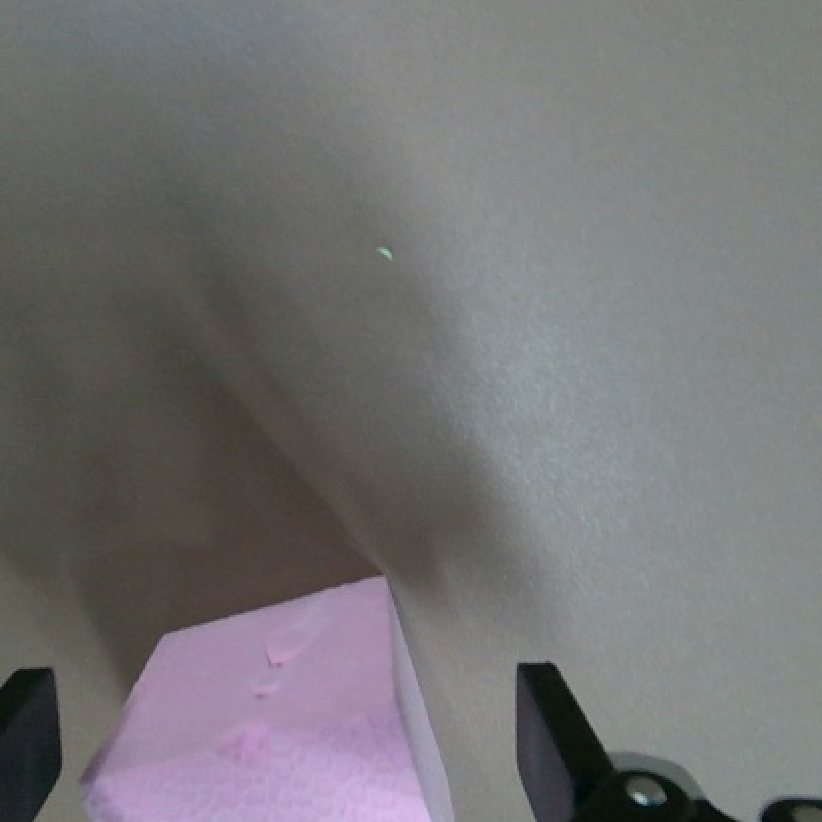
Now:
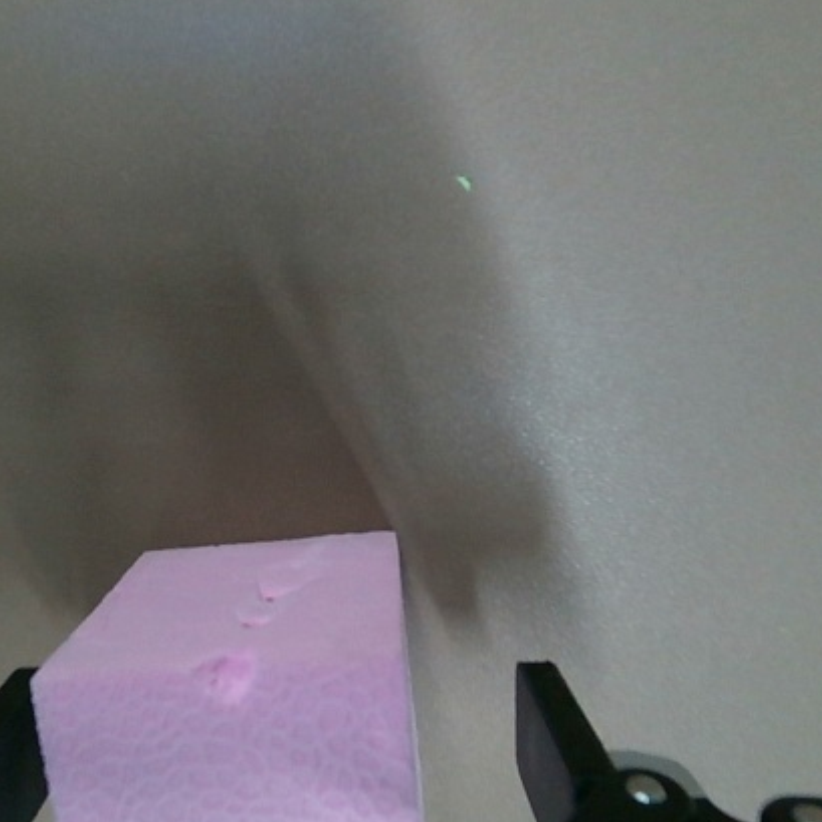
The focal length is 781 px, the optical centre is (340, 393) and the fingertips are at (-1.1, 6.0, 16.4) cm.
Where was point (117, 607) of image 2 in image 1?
[145, 697]
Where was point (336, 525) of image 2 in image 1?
[328, 576]
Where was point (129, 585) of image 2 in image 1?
[152, 673]
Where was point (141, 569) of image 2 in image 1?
[161, 654]
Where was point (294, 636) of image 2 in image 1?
[303, 699]
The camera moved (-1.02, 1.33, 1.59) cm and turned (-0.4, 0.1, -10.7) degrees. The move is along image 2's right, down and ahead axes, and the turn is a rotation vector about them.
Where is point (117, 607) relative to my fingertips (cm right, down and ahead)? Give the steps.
Match in image 1: (145, 697)
Lens distortion: small
With the camera's turn undone = (145, 697) rotated by (0.4, -0.1, 10.7) degrees = (92, 649)
Parallax in y = 649 − 607 = 42 px
Pixels from centre = 649 − 393 = 256 px
Depth = (focal length × move down − pixels from centre × move ahead) / parallax = (781 × 1.33 − 256 × 1.59) / 42 = (1038.73 − 407.04) / 42 = 631.69 / 42 = 15.0 cm
Right of the camera = (x − centre x) × depth / focal length = (117 − 340) × 15.0 / 781 = -4.3 cm
Down from the camera = (y − centre y) × depth / focal length = (607 − 393) × 15.0 / 781 = 4.1 cm
From the fingertips = (right, down, depth) − fingertips = (-4.3, 4.1, 15.0) − (-1.1, 6.0, 16.4) = (-3.2, -1.9, -1.4) cm
Would the fingertips close on that exact spot? no
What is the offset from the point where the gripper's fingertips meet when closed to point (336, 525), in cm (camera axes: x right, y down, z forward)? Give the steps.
Match in image 1: (328, 576)
Lens distortion: small
With the camera's turn undone = (328, 576) rotated by (0.4, -0.1, 10.7) degrees = (293, 565)
Parallax in x = 293 − 336 = -43 px
Pixels from centre = 293 − 340 = -47 px
Depth = (focal length × move right − pixels from centre × move ahead) / parallax = (781 × (-1.02) − (-47) × 1.59) / (-43) = (-796.62 − (-74.73)) / (-43) = -721.89 / (-43) = 16.8 cm
Right of the camera = (x − centre x) × depth / focal length = (336 − 340) × 16.8 / 781 = -0.1 cm
Down from the camera = (y − centre y) × depth / focal length = (525 − 393) × 16.8 / 781 = 2.8 cm
From the fingertips = (right, down, depth) − fingertips = (-0.1, 2.8, 16.8) − (-1.1, 6.0, 16.4) = (1.0, -3.2, 0.4) cm
Would the fingertips close on that exact spot? no
